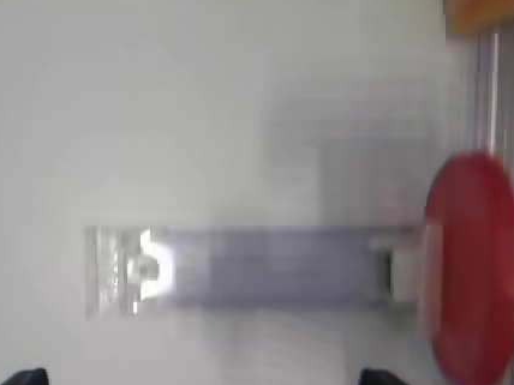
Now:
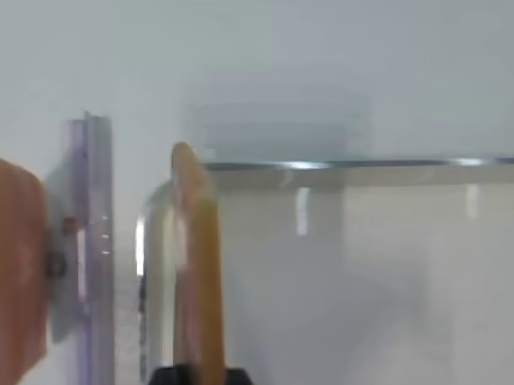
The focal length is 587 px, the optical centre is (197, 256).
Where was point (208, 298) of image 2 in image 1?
moved
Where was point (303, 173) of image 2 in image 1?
out of view
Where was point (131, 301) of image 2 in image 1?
out of view
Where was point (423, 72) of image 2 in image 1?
out of view
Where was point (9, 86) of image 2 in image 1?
out of view
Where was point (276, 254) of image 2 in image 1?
out of view
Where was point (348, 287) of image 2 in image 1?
out of view
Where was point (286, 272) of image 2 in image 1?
out of view
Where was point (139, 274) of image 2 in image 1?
out of view
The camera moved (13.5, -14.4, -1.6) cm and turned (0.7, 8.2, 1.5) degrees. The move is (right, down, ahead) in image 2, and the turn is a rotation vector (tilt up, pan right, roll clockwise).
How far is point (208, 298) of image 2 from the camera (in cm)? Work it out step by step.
Same point in image 1: it moved, so can't triangulate
Estimated depth ≈ 9.5 cm
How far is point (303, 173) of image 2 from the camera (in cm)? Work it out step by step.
Same point in image 1: out of view, so can't triangulate
Estimated depth ≈ 27.0 cm
